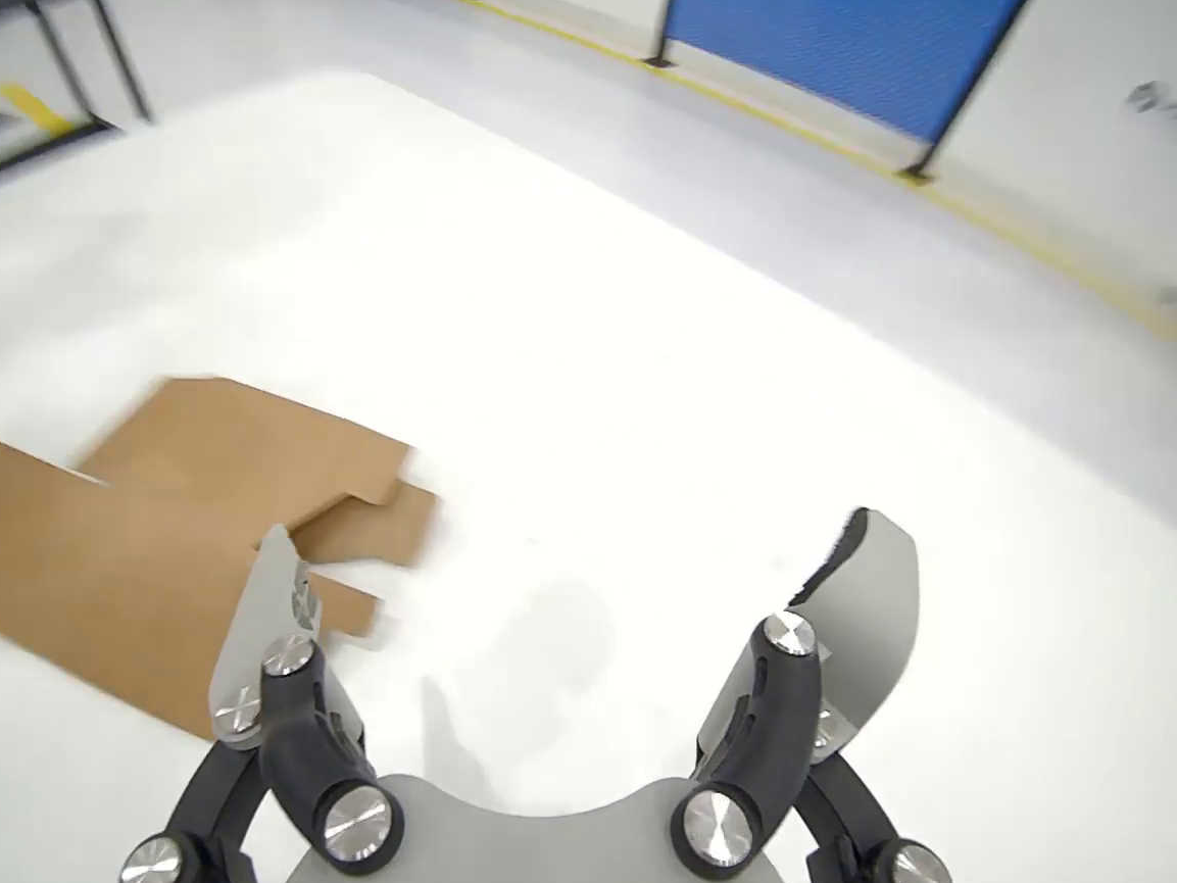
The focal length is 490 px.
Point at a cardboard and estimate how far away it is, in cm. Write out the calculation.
Position in the image: (119, 585)
Edges: (53, 661), (132, 490)
Size in pixels = sqrt((132 - 53)^2 + (661 - 490)^2) = 188 px
Real size: about 7.8 cm
Distance from the camera = focal length * real size / size in pixels = 490 * 7.8 / 188 = 20.3 cm
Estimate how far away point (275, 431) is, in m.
0.248
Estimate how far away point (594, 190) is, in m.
0.458
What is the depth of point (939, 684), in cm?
23.3
